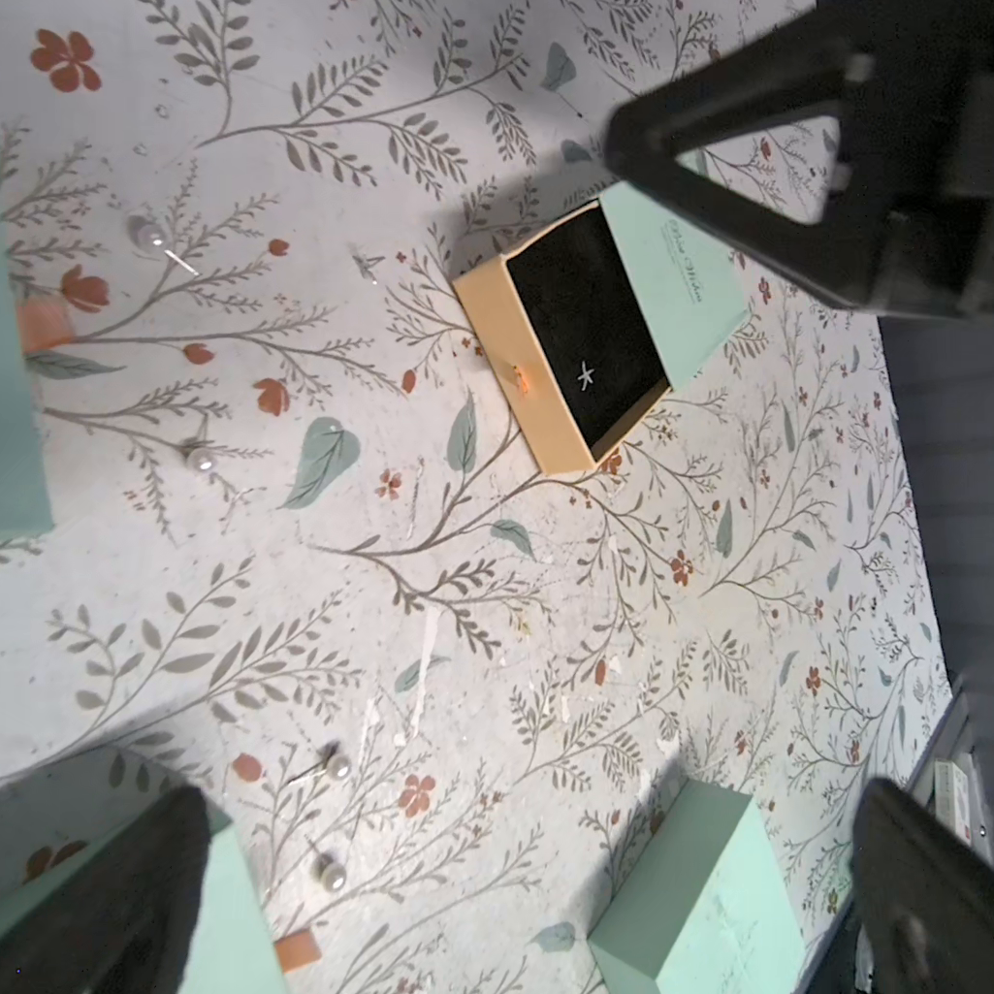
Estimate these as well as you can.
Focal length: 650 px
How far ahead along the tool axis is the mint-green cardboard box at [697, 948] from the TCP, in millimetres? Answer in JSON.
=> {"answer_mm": 91}
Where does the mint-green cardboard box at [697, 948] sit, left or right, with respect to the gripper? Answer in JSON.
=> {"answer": "right"}
